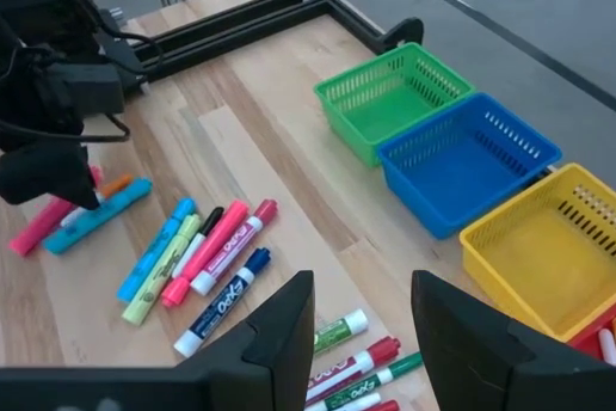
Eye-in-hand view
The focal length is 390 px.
> When the blue bin at (466, 159) is dragged toward the photo's centre, which side of it leads, left or right?
left
> A person stands in front of the camera, facing it. Which of their hands, left or right, is farther from the yellow bin at (561, 250)?
right
> Of two statements, 'the blue bin at (466, 159) is left of the centre' and 'the blue bin at (466, 159) is right of the centre', which is false, the first or the second?
the first
